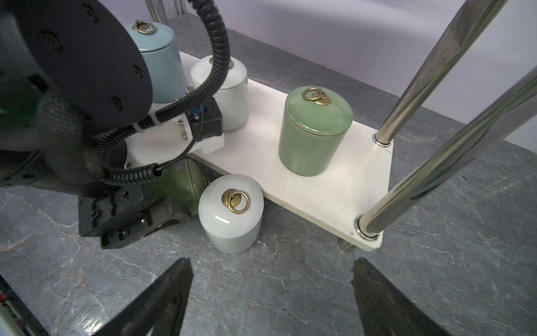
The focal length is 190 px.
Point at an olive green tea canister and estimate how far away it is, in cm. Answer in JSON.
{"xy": [317, 116], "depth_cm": 20.5}
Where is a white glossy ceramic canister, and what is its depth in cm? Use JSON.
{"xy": [230, 208], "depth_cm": 20.2}
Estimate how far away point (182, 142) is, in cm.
16.1
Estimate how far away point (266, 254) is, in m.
0.267
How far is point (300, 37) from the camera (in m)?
0.570
